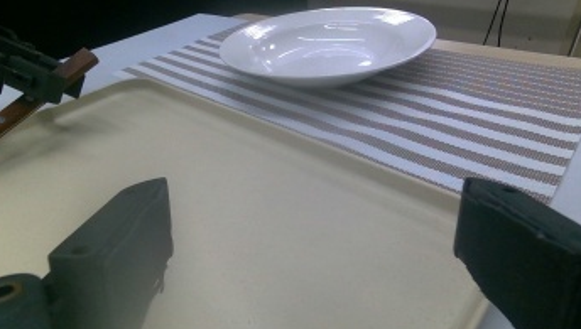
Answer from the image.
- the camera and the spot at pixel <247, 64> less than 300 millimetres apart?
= No
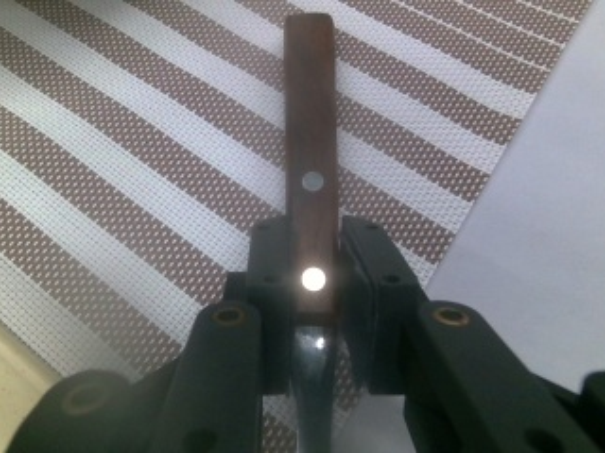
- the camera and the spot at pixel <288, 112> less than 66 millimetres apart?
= No
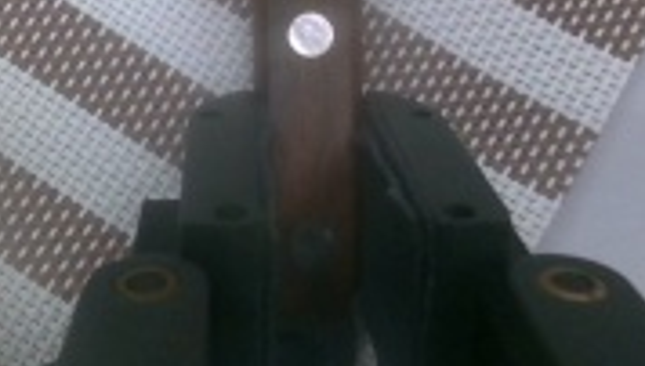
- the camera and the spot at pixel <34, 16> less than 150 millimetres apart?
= Yes
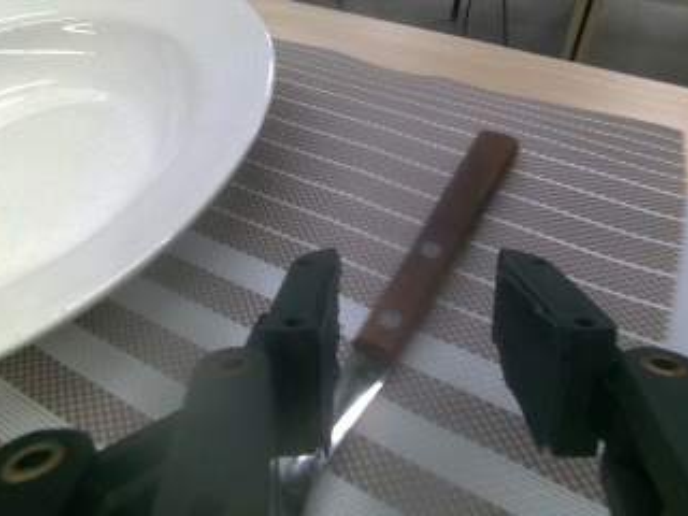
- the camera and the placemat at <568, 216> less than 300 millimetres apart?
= Yes
